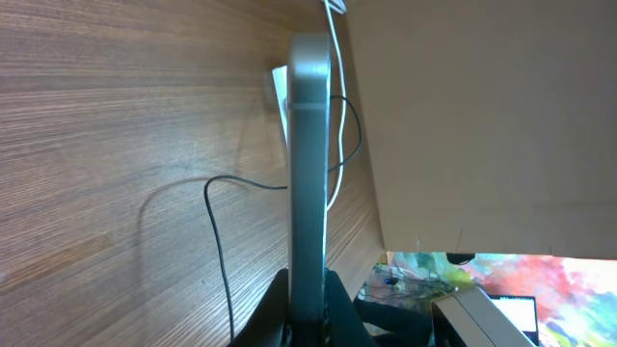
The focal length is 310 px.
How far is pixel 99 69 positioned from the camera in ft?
1.05

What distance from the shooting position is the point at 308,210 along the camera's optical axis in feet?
0.23

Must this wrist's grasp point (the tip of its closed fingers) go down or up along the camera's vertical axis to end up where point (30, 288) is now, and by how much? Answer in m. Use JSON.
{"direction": "down", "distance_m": 0.063}

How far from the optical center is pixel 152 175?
1.188 ft

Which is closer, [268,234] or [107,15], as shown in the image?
[107,15]

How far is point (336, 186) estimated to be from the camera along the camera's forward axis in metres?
0.75

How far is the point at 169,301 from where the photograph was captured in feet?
1.21

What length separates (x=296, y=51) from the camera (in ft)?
0.20

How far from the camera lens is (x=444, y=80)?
780 mm

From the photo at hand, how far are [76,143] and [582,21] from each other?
895mm

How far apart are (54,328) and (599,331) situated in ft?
8.89

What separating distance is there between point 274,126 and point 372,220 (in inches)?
19.77

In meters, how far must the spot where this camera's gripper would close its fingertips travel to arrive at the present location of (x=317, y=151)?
0.05

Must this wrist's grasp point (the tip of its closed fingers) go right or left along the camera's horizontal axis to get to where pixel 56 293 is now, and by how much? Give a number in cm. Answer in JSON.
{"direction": "left", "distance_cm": 22.5}

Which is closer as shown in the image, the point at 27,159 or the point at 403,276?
the point at 27,159

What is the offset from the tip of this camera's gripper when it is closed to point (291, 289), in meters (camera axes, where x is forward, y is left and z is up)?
(-0.022, 0.003, 0.007)

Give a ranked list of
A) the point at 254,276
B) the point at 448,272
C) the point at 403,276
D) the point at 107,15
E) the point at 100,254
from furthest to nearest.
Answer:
the point at 403,276 > the point at 448,272 > the point at 254,276 > the point at 107,15 > the point at 100,254

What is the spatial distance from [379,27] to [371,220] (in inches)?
21.01

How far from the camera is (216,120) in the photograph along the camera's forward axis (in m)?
0.45

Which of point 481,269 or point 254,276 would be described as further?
point 481,269

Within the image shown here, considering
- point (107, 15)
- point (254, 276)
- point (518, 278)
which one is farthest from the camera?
point (518, 278)

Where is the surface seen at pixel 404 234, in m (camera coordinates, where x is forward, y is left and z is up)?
(0.967, -0.295, -0.186)

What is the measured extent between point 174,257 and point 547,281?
238.0cm

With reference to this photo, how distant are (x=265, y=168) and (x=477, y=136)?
0.56m

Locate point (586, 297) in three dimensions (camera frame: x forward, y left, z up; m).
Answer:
(1.883, -1.688, -0.748)

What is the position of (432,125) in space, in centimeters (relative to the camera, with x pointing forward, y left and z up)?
(82.7, -32.7, 12.9)

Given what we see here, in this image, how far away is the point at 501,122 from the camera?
0.75m
